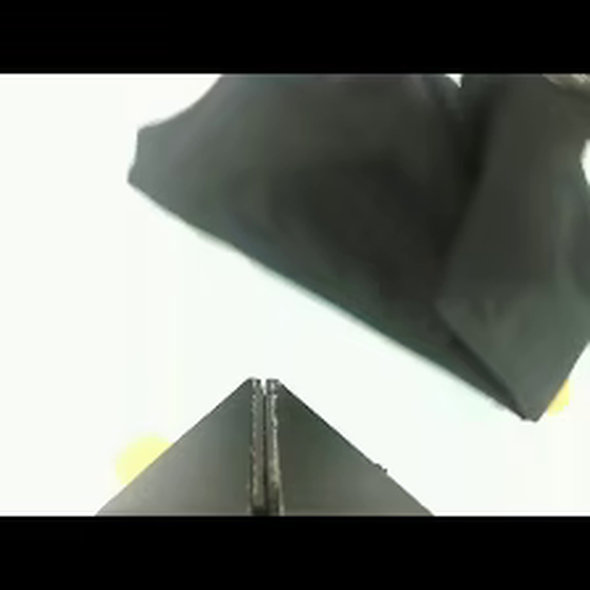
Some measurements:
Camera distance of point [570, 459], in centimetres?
Roughly 49.5 cm.
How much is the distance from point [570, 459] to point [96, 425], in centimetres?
Roughly 36.3 cm in a straight line.
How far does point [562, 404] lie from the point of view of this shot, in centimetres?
Maybe 48.9 cm.
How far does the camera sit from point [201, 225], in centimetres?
Maybe 37.8 cm.
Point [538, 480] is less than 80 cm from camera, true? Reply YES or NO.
YES
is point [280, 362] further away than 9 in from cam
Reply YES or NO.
YES
